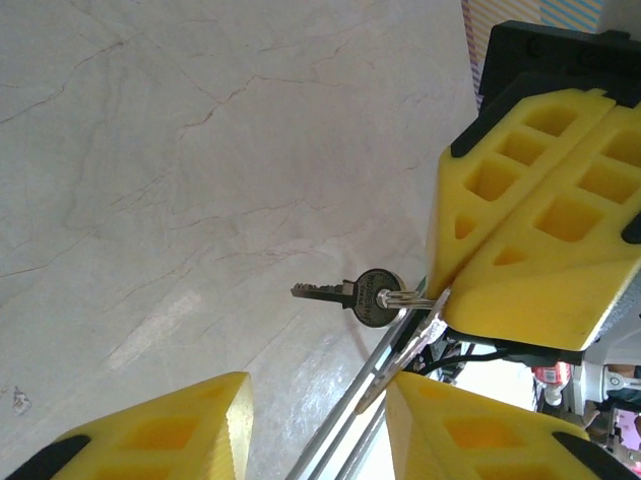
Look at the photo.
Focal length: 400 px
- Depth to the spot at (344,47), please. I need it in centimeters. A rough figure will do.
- Approximately 32 cm
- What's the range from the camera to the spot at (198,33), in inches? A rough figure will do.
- Approximately 8 in
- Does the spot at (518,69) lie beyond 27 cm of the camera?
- No
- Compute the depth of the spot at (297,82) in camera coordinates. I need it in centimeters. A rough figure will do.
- Approximately 28 cm
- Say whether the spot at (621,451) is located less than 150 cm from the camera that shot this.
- No
